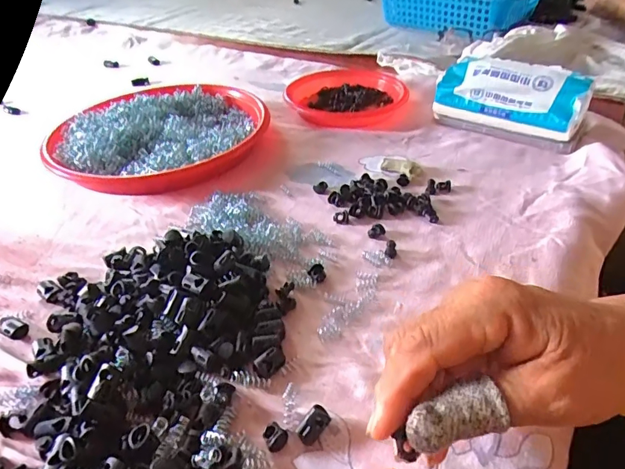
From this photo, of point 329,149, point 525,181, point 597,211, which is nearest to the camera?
point 597,211

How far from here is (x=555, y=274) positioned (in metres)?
0.35

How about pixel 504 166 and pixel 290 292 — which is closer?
pixel 290 292

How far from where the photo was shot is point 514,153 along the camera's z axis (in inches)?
20.70

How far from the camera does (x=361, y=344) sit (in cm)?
30.6

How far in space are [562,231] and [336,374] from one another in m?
0.24

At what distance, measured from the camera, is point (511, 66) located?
54.7 centimetres

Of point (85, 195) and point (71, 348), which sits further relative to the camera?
point (85, 195)

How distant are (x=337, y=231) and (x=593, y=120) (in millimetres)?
386

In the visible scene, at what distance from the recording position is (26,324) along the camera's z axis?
328 millimetres

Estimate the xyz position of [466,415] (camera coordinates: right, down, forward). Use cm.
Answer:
(6.4, 7.5, 18.7)

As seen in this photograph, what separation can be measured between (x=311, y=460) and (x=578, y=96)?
1.542ft

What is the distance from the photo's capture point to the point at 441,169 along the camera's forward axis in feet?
1.59

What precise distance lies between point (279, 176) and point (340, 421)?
288 mm

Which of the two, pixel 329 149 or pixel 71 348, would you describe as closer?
pixel 71 348

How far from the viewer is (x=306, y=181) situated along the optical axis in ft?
1.56

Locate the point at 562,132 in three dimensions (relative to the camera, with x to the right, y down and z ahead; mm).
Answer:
(279, -114, 509)

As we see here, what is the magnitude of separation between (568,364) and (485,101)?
43.6 cm

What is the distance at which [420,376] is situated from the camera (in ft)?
0.63

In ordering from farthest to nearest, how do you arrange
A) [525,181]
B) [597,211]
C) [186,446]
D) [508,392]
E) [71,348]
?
[525,181]
[597,211]
[71,348]
[186,446]
[508,392]

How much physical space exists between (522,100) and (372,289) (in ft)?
1.10

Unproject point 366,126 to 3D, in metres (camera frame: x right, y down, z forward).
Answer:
(0.070, -0.139, 0.585)

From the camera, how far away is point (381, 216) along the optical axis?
42.0 cm
